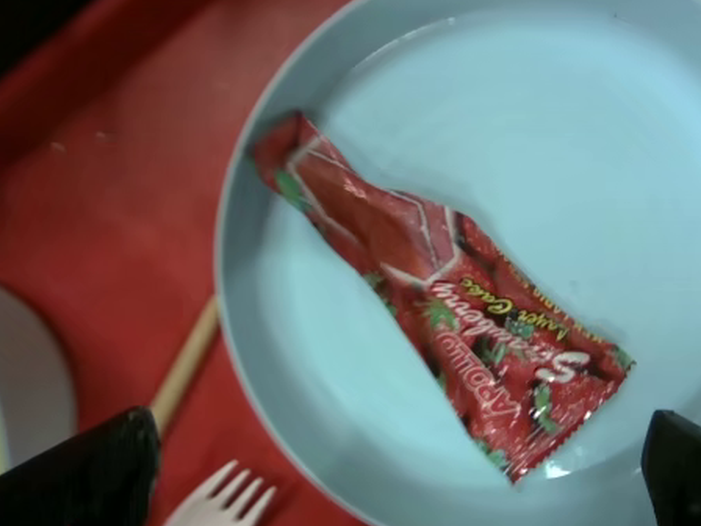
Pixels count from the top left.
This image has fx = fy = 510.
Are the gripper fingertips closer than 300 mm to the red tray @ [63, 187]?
Yes.

